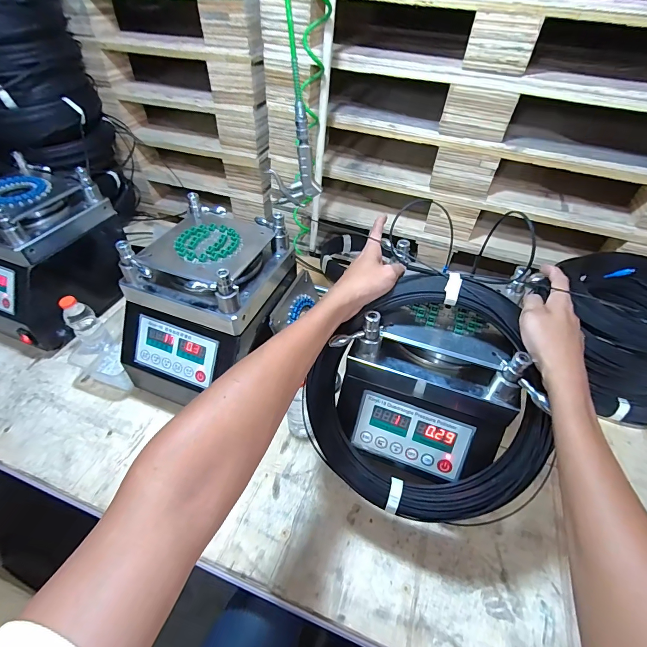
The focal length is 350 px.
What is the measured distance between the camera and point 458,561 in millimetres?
516

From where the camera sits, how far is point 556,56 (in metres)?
0.96

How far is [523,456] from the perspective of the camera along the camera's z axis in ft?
1.37

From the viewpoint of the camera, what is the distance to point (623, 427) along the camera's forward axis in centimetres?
66.8

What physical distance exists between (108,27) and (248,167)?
518mm

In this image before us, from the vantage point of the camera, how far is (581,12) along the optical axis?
0.60 m

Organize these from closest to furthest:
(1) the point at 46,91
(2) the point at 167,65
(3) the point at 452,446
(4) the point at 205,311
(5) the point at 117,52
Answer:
(3) the point at 452,446 < (4) the point at 205,311 < (1) the point at 46,91 < (5) the point at 117,52 < (2) the point at 167,65

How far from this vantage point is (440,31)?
1040mm

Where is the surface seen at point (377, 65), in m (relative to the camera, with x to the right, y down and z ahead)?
(0.116, -0.557, 0.766)

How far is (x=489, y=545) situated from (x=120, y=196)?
1232 millimetres

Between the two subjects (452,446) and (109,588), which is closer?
(109,588)

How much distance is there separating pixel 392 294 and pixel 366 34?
41.21 inches

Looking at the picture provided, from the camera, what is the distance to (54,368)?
0.73 meters

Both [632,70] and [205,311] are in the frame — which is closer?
[205,311]

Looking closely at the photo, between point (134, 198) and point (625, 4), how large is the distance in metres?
1.24

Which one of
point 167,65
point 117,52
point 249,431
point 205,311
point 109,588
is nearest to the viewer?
point 109,588

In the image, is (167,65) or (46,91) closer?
(46,91)

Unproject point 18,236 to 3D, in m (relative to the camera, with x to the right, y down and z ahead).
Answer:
(-0.539, -0.154, 0.627)

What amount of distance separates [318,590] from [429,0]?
3.309ft

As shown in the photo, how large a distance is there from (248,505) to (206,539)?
357 mm

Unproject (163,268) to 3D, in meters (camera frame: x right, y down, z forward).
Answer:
(-0.250, -0.086, 0.555)

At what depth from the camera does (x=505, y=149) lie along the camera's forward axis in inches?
30.51

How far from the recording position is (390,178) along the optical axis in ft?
3.07
